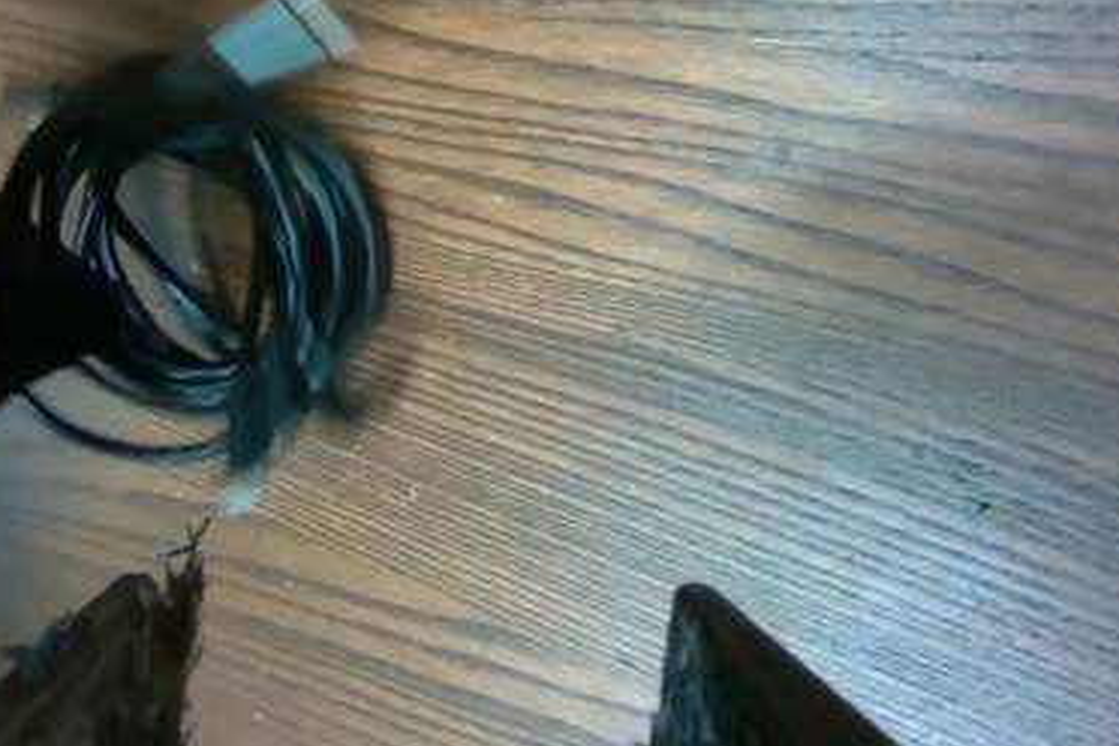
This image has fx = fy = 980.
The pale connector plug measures 2.2 cm across.
